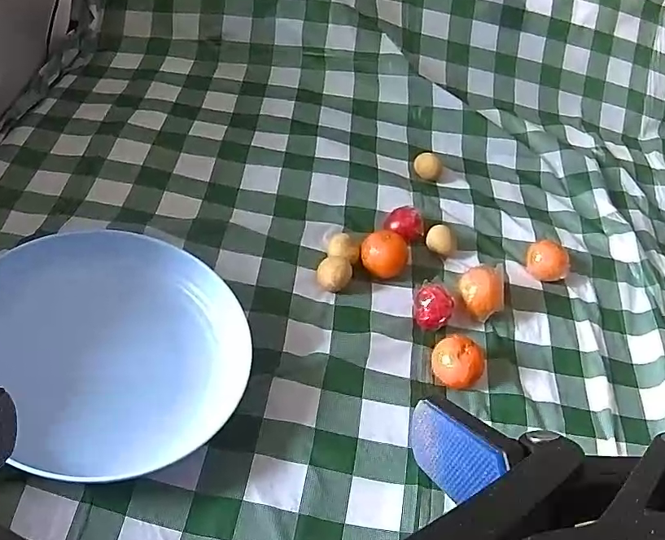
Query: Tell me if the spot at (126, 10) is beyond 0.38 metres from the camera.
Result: Yes
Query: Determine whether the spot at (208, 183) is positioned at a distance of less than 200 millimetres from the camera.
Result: No
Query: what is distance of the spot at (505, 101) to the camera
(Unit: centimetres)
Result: About 66.0 centimetres
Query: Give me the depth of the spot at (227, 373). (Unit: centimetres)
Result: About 35.9 centimetres
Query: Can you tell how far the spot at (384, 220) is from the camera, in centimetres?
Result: About 51.8 centimetres
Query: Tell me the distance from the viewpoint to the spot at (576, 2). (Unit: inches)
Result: About 24.6 inches
